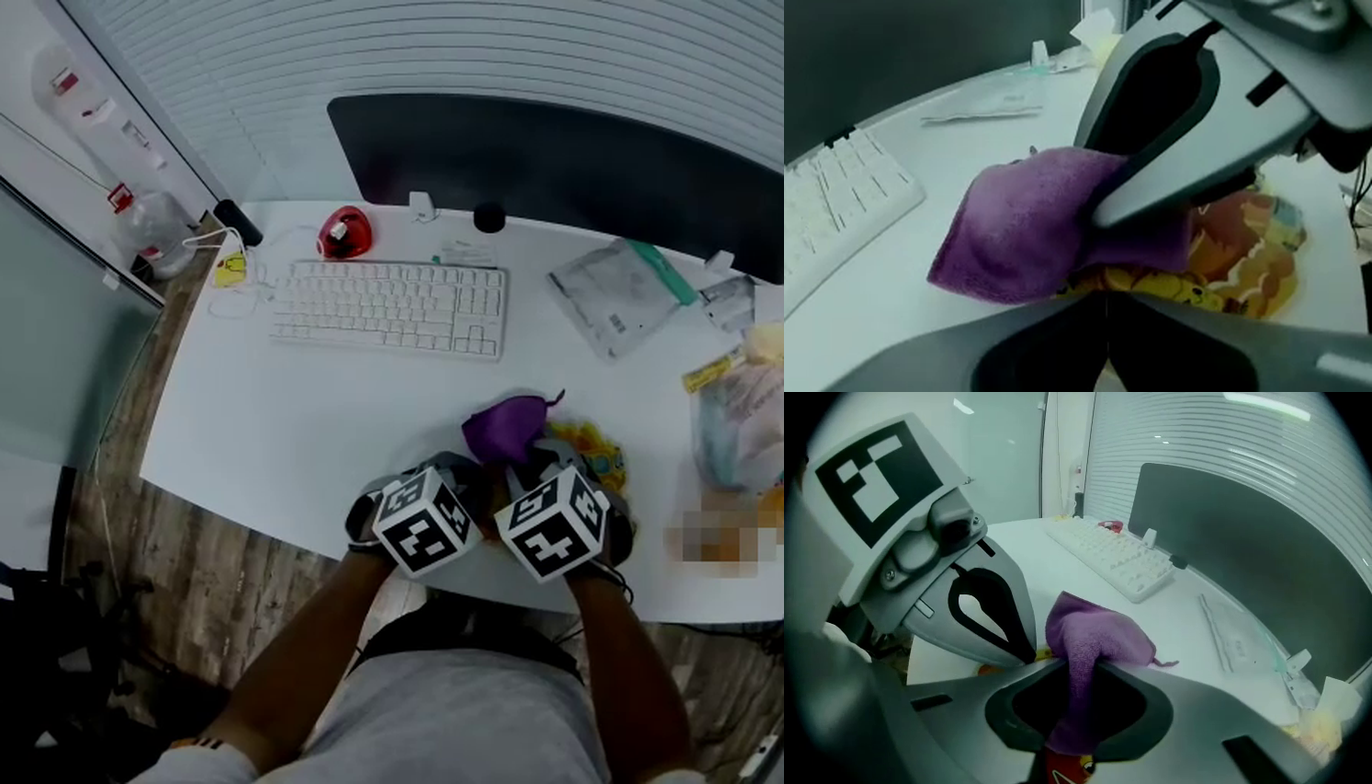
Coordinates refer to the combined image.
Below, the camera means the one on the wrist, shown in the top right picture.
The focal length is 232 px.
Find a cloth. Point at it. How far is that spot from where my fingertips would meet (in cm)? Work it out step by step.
Where the fingertips would meet: pixel (1121, 286), depth ~ 11.0 cm
Cloth: pixel (1016, 229), depth ~ 9.3 cm
Forward = object depth - fingertip depth = 9.3 - 11.0 = -1.7 cm
Right of the fingertips ~ -4.5 cm
Down from the fingertips ~ -3.2 cm
Distance = sqrt(forward**2 + right**2 + down**2) = sqrt((-1.7)**2 + (-4.5)**2 + (-3.2)**2) = 5.8 cm
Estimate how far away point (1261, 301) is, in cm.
11.2
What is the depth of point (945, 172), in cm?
19.4
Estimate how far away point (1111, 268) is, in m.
0.130
